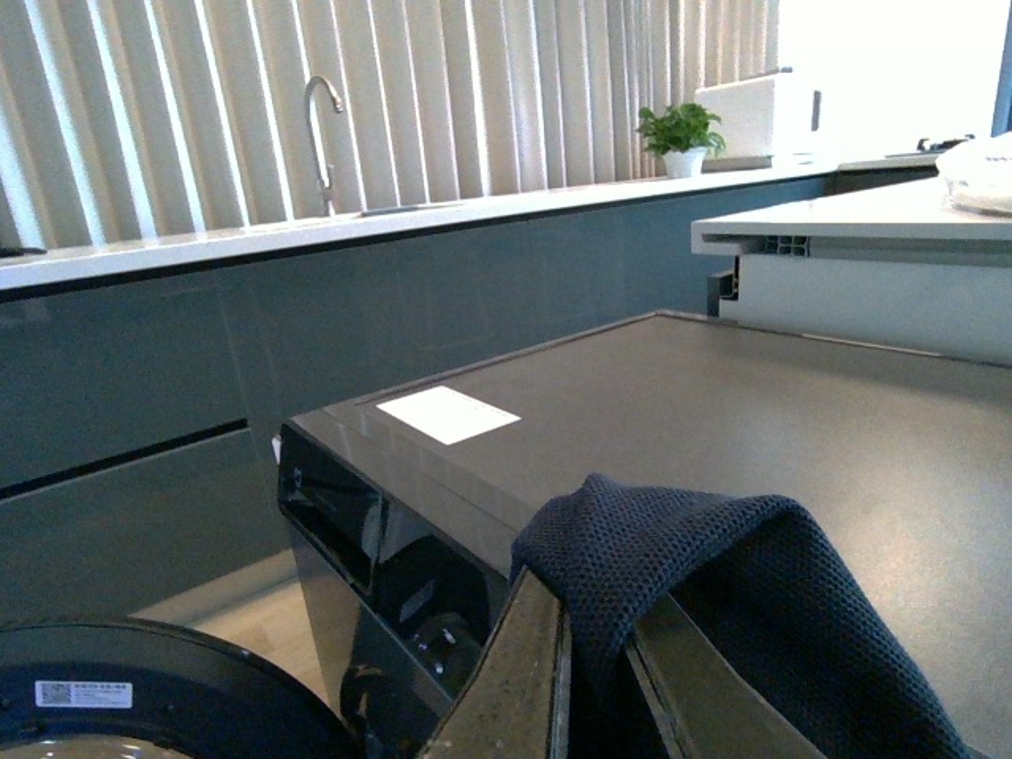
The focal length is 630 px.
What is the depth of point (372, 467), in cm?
45.4
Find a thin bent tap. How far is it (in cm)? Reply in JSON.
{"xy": [313, 79], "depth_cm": 178.5}
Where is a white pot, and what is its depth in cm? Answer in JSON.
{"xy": [683, 165], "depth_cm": 242.1}
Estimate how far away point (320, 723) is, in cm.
55.9
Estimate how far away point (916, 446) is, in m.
0.41
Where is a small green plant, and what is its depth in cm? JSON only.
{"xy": [680, 130], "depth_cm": 235.0}
